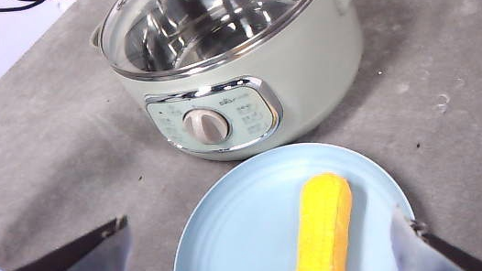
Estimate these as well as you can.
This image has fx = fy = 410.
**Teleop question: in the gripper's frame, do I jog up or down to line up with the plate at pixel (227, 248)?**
down

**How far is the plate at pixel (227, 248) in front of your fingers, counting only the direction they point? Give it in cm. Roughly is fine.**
20 cm

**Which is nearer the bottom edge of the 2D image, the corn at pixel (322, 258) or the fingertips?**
the corn at pixel (322, 258)

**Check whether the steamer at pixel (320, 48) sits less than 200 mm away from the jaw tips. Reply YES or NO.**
NO

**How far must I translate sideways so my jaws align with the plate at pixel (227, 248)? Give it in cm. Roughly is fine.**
3 cm left

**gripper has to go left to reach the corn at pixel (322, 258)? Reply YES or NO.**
NO

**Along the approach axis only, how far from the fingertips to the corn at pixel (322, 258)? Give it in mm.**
131 mm

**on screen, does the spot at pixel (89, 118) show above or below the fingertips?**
above

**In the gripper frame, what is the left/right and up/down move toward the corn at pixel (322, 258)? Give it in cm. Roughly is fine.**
4 cm right; 11 cm down

